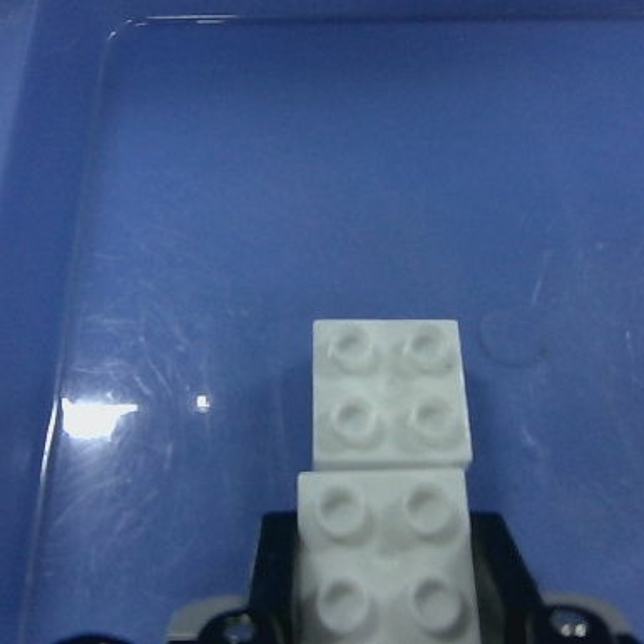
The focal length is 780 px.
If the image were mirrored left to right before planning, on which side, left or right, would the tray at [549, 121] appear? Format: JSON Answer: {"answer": "left"}
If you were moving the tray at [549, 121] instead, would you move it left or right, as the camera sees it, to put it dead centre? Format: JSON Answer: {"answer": "left"}
